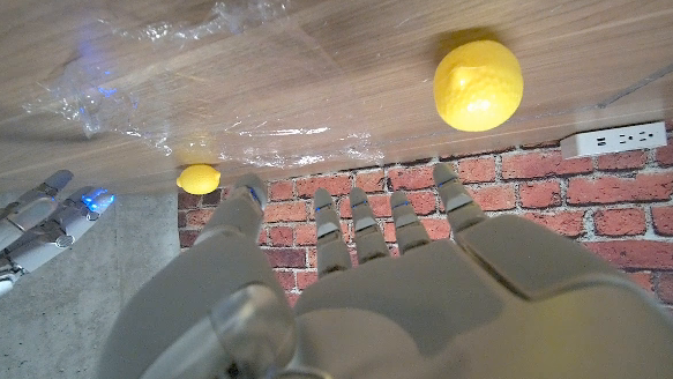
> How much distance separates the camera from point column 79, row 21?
Approximately 5.7 inches.
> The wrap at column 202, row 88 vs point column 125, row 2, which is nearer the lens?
Point column 125, row 2.
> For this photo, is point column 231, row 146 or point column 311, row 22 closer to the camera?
Point column 311, row 22.
